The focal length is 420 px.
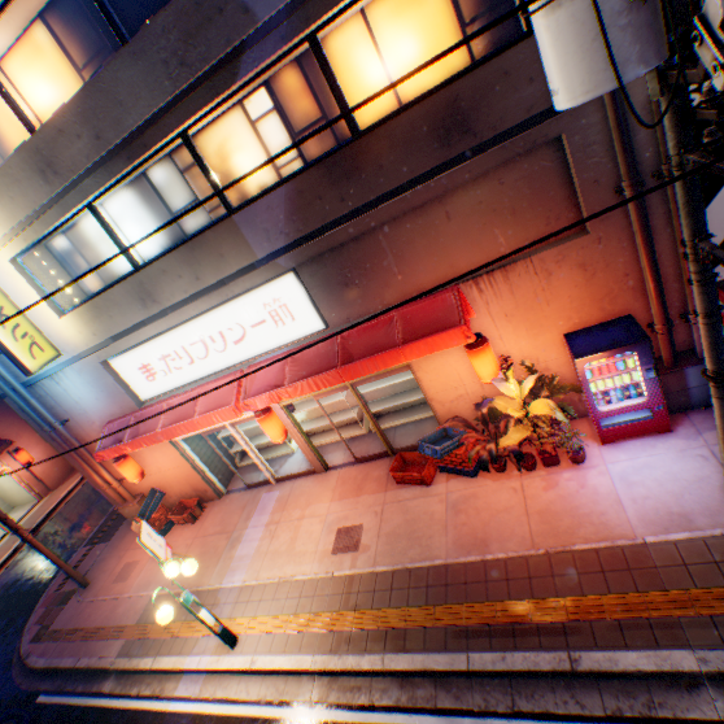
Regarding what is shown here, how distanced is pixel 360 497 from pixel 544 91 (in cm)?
857

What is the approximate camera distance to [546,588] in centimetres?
652

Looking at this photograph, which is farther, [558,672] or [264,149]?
[264,149]

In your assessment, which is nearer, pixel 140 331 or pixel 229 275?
pixel 229 275

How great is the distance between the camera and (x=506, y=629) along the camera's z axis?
6.30 metres

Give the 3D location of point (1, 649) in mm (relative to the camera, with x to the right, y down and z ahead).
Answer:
(-10778, 8580, 12067)

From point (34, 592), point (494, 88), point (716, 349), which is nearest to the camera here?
point (716, 349)

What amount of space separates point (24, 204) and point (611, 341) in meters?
11.7

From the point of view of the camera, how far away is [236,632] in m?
8.44

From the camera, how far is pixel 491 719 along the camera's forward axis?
5.71m

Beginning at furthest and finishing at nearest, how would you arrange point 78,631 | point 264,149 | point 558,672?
point 78,631
point 264,149
point 558,672

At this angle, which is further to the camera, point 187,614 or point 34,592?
point 34,592

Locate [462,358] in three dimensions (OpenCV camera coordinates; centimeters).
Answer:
(204, -7, 860)

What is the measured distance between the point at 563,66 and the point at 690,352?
6420 millimetres

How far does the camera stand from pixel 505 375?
7.55 m

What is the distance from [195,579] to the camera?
406 inches

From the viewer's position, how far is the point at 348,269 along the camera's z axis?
826 centimetres

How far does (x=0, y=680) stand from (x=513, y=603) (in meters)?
13.8

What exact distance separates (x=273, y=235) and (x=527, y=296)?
486 cm

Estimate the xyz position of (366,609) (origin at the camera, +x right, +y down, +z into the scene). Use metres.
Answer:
(0.06, 4.45, 7.57)

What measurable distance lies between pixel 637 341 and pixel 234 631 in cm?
929

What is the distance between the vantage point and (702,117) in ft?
12.4

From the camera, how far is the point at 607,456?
7.88 meters
